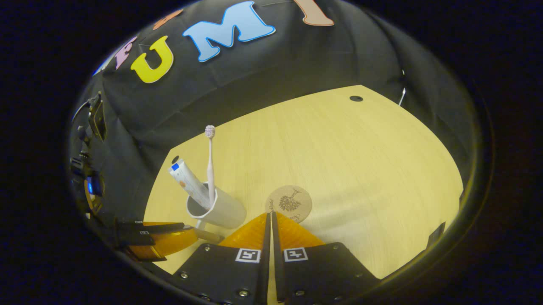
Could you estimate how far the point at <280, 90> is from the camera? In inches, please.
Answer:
20.4 in
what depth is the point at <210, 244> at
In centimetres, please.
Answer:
7.5 cm
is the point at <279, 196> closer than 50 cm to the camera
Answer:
Yes
